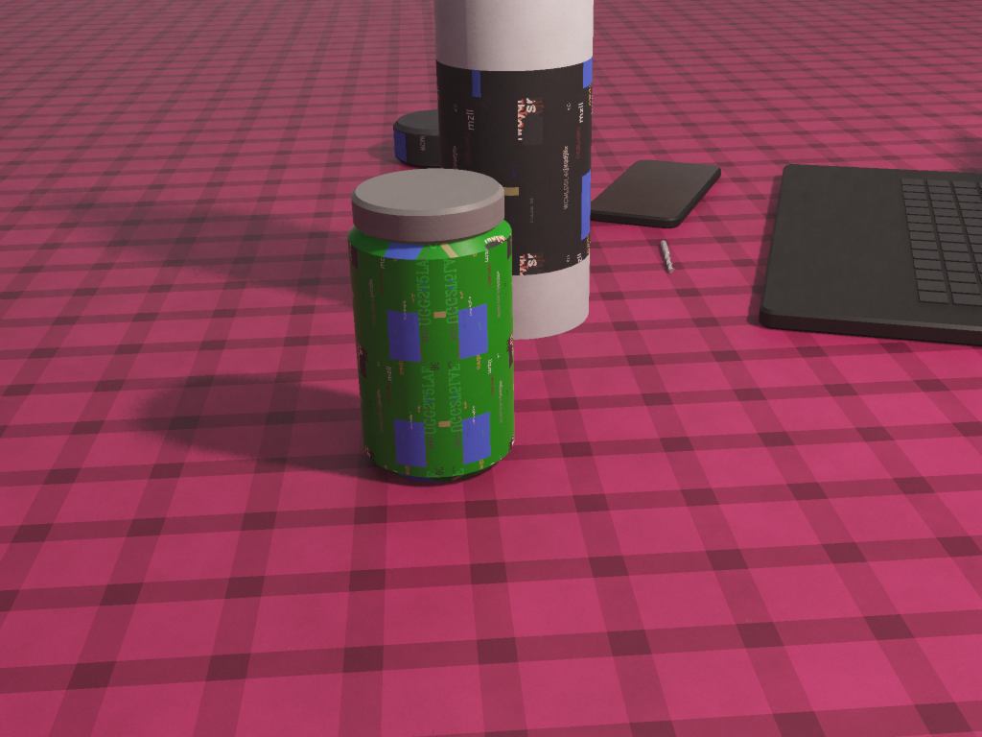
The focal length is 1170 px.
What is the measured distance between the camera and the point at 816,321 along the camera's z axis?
0.68 m

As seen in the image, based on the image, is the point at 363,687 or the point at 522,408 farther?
the point at 522,408

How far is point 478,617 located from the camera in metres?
0.45

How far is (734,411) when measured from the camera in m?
0.60

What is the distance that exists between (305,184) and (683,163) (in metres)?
0.32

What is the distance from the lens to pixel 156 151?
1098mm

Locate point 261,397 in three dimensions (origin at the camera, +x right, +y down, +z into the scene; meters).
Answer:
(-0.122, 0.016, 0.621)

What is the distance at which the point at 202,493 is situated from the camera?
0.53 meters

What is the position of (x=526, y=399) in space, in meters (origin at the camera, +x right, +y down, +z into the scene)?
(0.018, 0.016, 0.612)

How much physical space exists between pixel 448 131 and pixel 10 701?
0.38 m

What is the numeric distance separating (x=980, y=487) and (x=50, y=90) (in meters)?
1.18

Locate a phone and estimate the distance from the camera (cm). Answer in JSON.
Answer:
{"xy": [654, 194], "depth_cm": 91.0}

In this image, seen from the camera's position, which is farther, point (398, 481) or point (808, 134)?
point (808, 134)

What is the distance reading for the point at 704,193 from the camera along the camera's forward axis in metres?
0.93

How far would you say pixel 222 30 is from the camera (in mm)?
1737

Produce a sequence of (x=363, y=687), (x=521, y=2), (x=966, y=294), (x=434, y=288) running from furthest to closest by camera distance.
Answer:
(x=966, y=294), (x=521, y=2), (x=434, y=288), (x=363, y=687)

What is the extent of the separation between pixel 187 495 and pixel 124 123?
77.9 centimetres

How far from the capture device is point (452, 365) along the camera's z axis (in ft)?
1.67
